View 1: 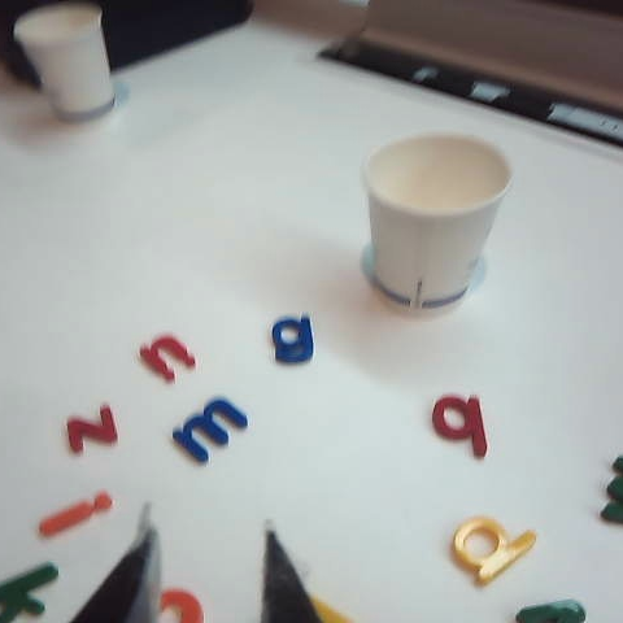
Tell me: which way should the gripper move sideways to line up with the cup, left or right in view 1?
Right.
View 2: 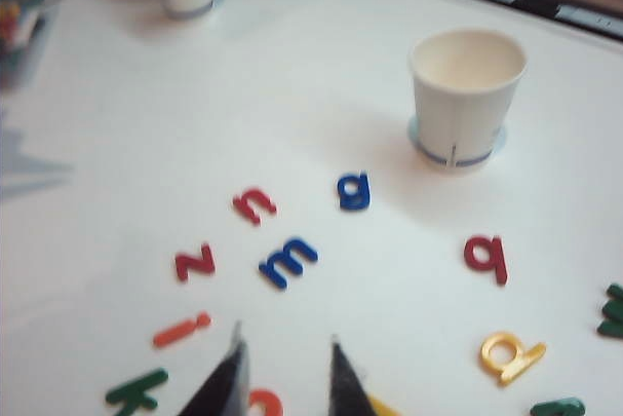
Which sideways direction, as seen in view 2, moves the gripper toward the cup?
Right.
